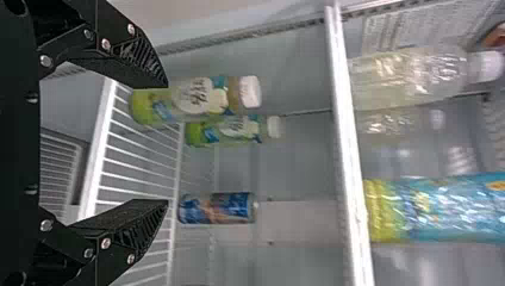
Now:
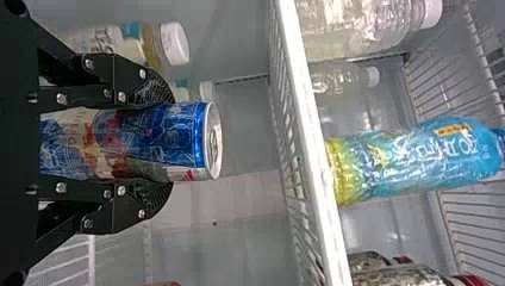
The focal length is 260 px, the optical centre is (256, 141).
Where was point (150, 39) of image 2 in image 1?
[232, 88]
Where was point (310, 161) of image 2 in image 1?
[347, 201]
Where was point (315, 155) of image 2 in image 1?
[352, 196]
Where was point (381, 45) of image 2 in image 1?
[436, 97]
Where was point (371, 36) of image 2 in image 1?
[423, 90]
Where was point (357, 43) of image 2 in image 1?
[411, 96]
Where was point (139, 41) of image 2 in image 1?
[224, 90]
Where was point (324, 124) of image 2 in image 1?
[387, 160]
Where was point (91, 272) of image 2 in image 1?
[169, 264]
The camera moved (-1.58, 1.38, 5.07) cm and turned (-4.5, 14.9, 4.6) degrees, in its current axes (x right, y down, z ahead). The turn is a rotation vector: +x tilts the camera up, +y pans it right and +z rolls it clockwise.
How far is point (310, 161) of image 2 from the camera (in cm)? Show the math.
Match in image 1: (347, 201)
Lens distortion: small
With the camera's turn undone = (347, 201) rotated by (4.5, -14.9, -4.6) degrees = (279, 173)
Shift in x = 279 - 310 = -31 px
Pixels from centre = 279 - 256 = 23 px
Depth = (focal length · move right - pixels from centre · move ahead) / shift = (260 · (-1.58) - 23 · 5.07) / (-31) = (-410.8 - 116.61) / (-31) = -527.41 / (-31) = 17.0 cm
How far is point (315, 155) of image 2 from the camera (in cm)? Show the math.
Match in image 1: (352, 196)
Lens distortion: small
With the camera's turn undone = (352, 196) rotated by (4.5, -14.9, -4.6) degrees = (283, 168)
Shift in x = 283 - 315 = -32 px
Pixels from centre = 283 - 256 = 27 px
Depth = (focal length · move right - pixels from centre · move ahead) / shift = (260 · (-1.58) - 27 · 5.07) / (-32) = (-410.8 - 136.89) / (-32) = -547.69 / (-32) = 17.1 cm
